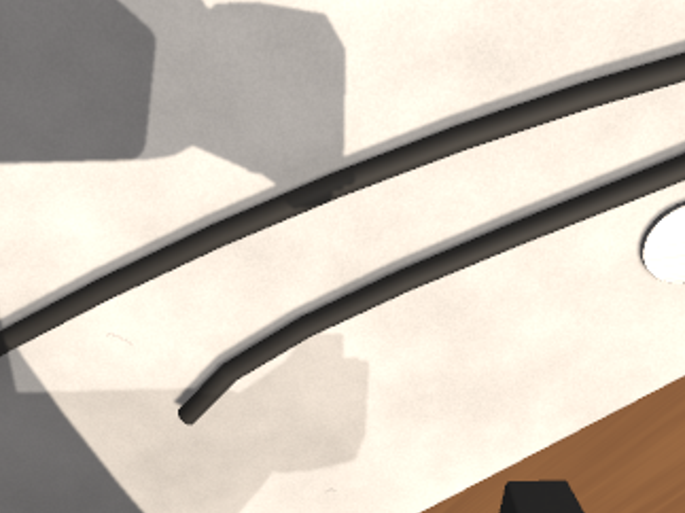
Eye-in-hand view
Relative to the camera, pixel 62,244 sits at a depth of 19.8 centimetres.
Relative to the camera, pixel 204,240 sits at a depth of 19.4 centimetres.
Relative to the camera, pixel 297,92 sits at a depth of 18.3 centimetres.
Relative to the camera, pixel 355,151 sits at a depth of 19.2 centimetres.
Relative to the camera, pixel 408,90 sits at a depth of 18.6 centimetres.
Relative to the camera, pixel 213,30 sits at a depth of 17.4 centimetres.
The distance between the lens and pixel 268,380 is 22.7 centimetres.
